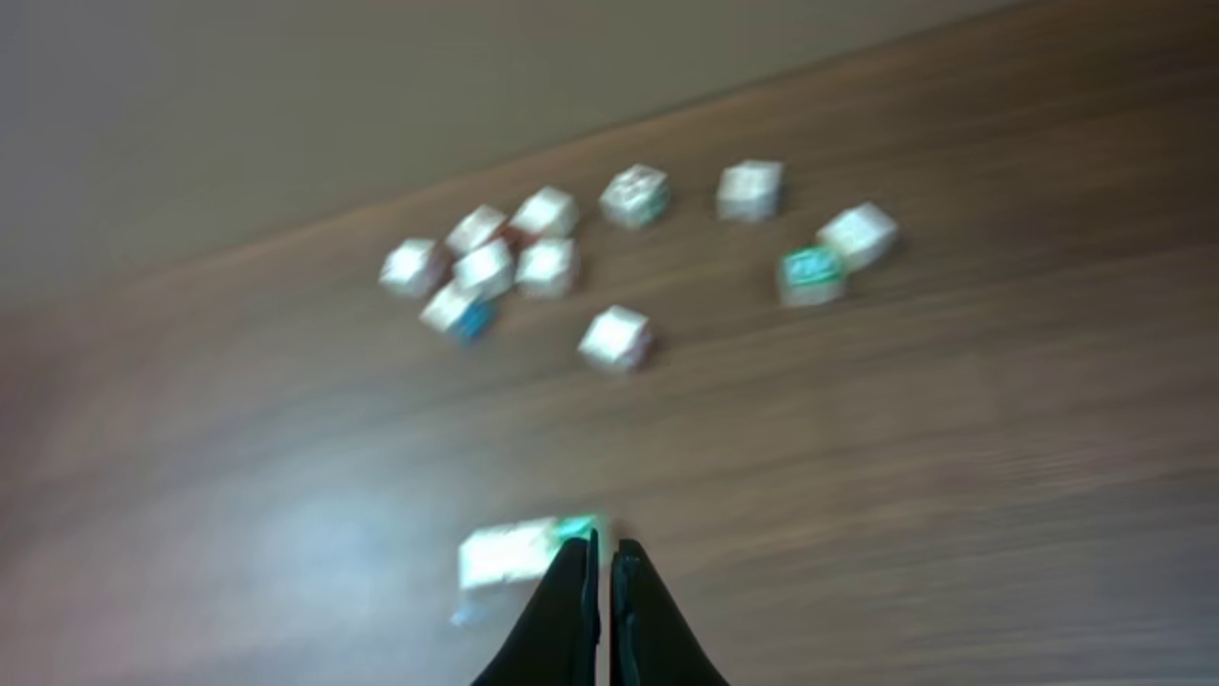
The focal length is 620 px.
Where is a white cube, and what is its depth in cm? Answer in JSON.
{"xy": [861, 231], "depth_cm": 43.7}
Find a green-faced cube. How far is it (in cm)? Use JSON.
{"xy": [810, 267], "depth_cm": 43.3}
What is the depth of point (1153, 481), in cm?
35.7
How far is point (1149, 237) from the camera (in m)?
0.416
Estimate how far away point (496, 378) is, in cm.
49.1
